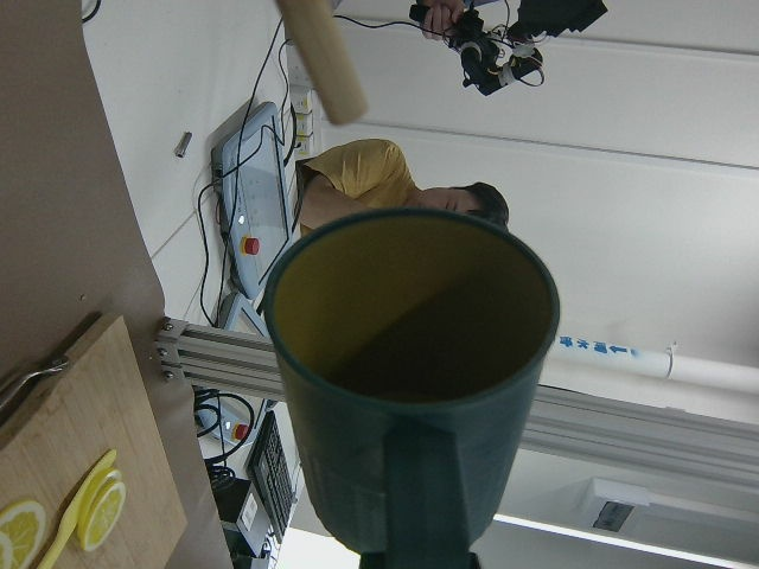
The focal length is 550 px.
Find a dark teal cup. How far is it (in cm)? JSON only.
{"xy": [412, 319], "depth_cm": 20.0}
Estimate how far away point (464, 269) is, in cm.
18.2
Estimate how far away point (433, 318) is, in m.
0.20
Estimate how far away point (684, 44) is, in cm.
200.7
